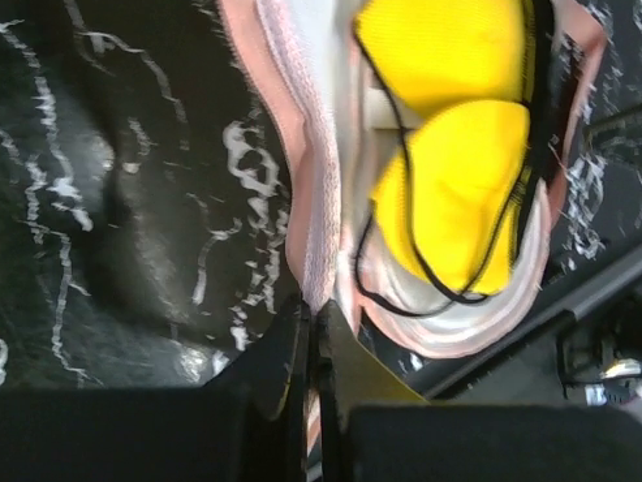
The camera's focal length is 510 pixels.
depth reading for the surface at x=418, y=348 = 13.1 inches
d(the surface at x=119, y=73, the surface at x=558, y=124) = 13.0 inches
range to the bra = 11.8 inches
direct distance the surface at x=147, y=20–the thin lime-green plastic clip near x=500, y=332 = no thin lime-green plastic clip visible
